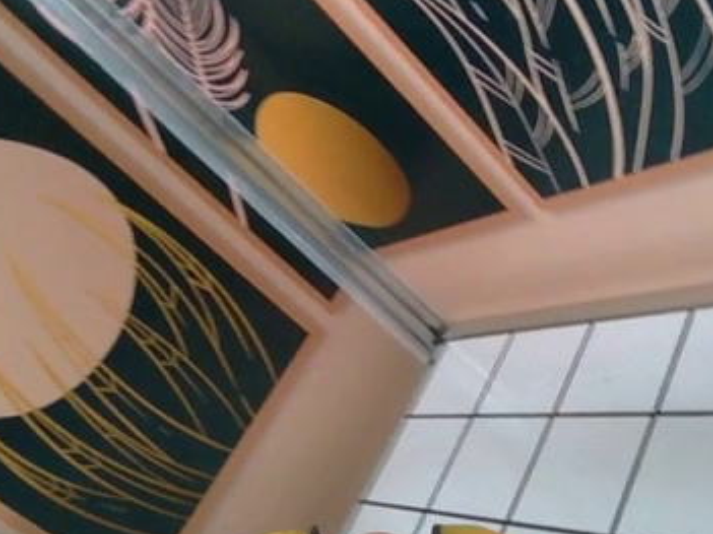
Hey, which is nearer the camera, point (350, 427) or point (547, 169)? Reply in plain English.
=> The nearer one is point (547, 169).
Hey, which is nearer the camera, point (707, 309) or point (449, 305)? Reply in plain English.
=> The nearer one is point (707, 309).
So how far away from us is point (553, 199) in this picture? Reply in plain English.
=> Point (553, 199) sits about 26.5in away.
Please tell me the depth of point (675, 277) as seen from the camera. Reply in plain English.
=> Roughly 25.8in from the viewpoint.
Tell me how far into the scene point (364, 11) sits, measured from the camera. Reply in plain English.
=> 24.2in.
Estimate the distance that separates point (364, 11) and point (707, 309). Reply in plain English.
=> About 13.8in apart.
